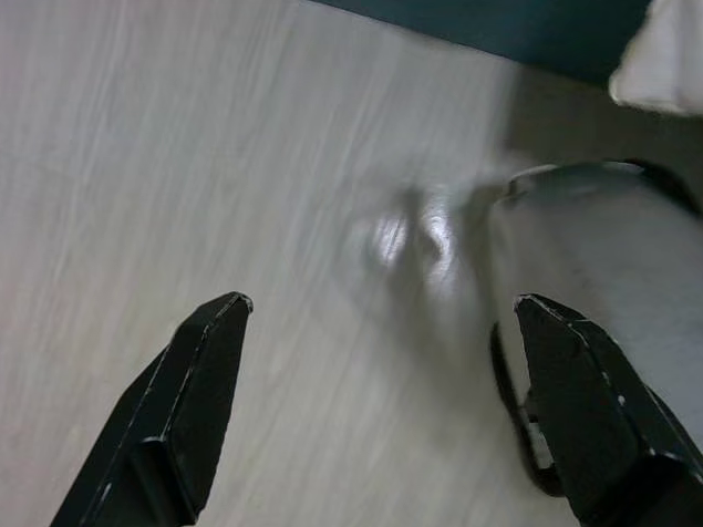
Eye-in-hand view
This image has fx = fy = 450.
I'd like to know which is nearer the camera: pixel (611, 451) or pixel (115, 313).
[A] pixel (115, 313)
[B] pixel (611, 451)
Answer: B
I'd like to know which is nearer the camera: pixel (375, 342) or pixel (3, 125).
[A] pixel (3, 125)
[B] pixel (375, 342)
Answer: B
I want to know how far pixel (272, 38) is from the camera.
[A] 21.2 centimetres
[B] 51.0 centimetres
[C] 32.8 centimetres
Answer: B
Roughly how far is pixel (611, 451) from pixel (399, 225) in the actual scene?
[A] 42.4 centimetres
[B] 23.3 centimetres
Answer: A
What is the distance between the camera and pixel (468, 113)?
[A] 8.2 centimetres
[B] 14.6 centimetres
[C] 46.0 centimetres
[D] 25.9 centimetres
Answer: C
